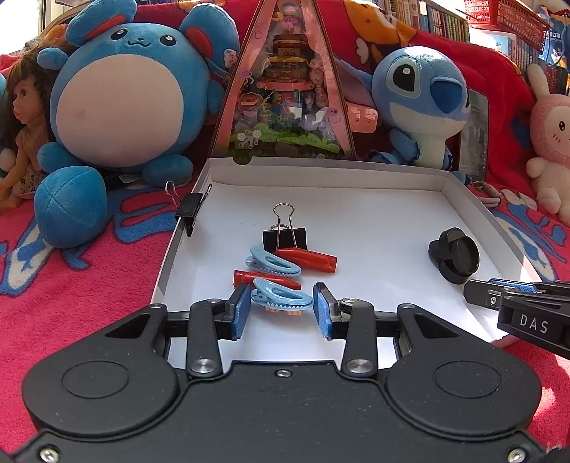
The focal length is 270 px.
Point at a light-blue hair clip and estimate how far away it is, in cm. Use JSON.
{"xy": [281, 297], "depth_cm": 14.7}
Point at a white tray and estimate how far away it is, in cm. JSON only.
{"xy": [463, 199], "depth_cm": 26.6}
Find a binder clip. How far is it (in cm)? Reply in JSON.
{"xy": [285, 239], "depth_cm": 20.2}
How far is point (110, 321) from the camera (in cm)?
14.4
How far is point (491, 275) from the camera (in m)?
0.20
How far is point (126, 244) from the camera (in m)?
0.20
